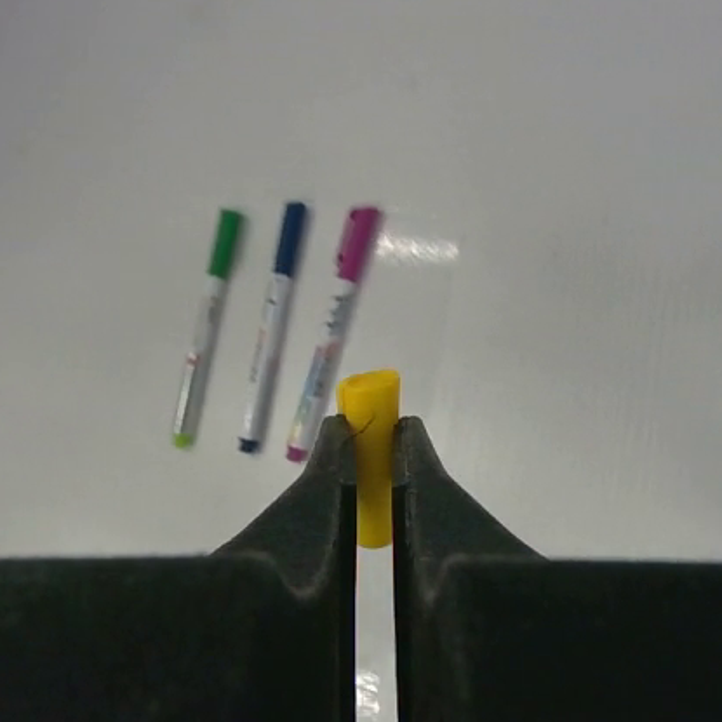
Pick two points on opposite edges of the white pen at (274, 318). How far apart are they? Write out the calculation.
Actual size ≈ 13.9 cm
Opposite edges: (248, 450), (298, 203)
Size in the image = sqrt((298 - 248)^2 + (450 - 203)^2) = 252 px
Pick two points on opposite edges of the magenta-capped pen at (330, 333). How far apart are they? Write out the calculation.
Actual size ≈ 14.0 cm
Opposite edges: (294, 461), (367, 207)
Size in the image = sqrt((367 - 294)^2 + (461 - 207)^2) = 264 px
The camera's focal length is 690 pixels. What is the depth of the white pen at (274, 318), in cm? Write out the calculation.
Depth = focal length * actual size / size in the image = 690 * 13.9 / 252 = 38.1 cm
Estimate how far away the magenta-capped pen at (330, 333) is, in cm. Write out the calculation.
Depth = focal length * actual size / size in the image = 690 * 14.0 / 264 = 36.6 cm
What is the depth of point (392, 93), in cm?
37.4
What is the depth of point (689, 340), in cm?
29.6
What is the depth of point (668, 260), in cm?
30.4
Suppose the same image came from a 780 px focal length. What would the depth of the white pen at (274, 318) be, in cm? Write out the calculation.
Depth = focal length * actual size / size in the image = 780 * 13.9 / 252 = 43.0 cm
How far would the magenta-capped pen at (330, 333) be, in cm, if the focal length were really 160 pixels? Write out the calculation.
Depth = focal length * actual size / size in the image = 160 * 14.0 / 264 = 8.5 cm
